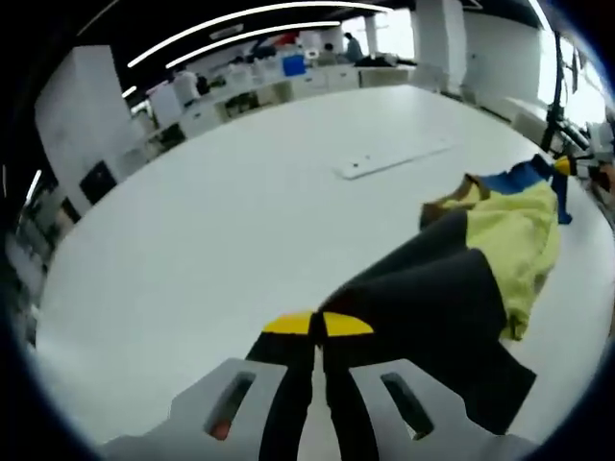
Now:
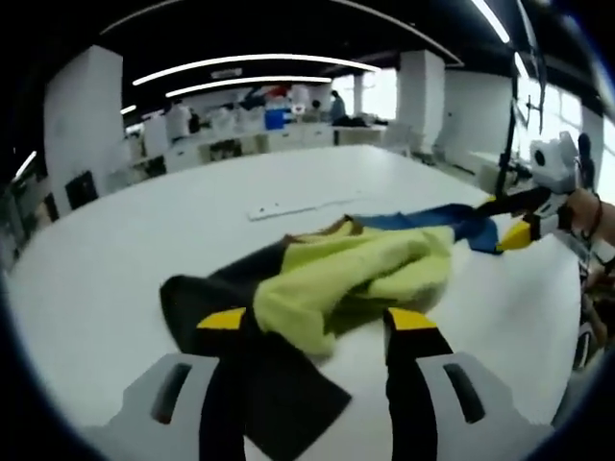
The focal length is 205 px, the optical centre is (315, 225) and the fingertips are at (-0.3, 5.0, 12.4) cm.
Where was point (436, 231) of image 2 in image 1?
[548, 193]
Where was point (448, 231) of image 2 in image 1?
[552, 193]
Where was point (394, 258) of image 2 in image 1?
[542, 227]
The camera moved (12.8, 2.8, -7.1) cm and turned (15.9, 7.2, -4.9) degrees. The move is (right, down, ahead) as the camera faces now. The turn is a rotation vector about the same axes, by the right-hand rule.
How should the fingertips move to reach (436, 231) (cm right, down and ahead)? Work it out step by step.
Match in image 1: (548, 193)
Lens distortion: too large to triangulate
Estimated depth ≈ 24.9 cm
Right of the camera ≈ 16.9 cm
Down from the camera ≈ 0.9 cm
From the fingertips = (right, down, depth) - fingertips = (16.9, 0.9, 24.9) - (-0.3, 5.0, 12.4) = (17.2, -4.1, 12.5) cm
Is that point where the fingertips would close? no
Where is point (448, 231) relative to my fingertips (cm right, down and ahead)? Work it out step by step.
Match in image 1: (552, 193)
Lens distortion: too large to triangulate
Estimated depth ≈ 26.7 cm
Right of the camera ≈ 20.5 cm
Down from the camera ≈ 1.0 cm
From the fingertips = (right, down, depth) - fingertips = (20.5, 1.0, 26.7) - (-0.3, 5.0, 12.4) = (20.8, -4.0, 14.3) cm
Is that point where the fingertips would close? no
